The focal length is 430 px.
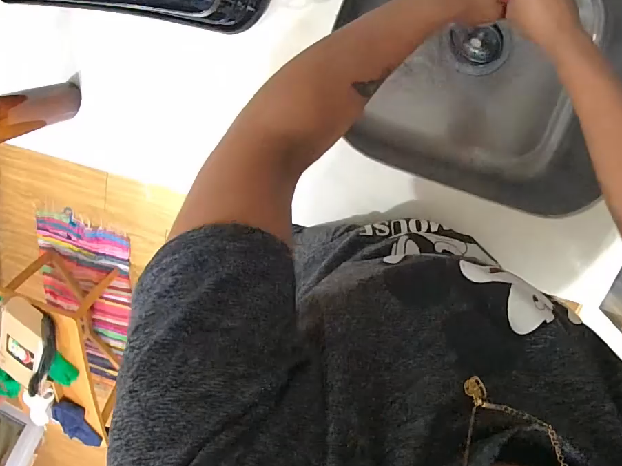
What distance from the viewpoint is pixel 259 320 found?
195mm

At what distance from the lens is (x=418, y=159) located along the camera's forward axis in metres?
0.596

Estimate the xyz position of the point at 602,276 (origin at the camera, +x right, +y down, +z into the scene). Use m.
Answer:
(0.378, 0.055, 0.458)

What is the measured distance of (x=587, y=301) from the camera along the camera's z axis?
46.2 centimetres

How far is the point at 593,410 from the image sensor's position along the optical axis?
173 millimetres

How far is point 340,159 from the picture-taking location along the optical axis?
0.449 meters

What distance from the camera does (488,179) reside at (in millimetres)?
568

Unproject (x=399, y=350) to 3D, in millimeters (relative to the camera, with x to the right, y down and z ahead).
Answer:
(43, 58, 202)

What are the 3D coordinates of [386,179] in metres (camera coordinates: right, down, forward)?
(0.080, -0.058, 0.449)

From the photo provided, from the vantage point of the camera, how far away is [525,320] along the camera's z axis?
0.223 metres

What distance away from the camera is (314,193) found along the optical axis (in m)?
0.462

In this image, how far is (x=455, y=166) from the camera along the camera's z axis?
1.950ft
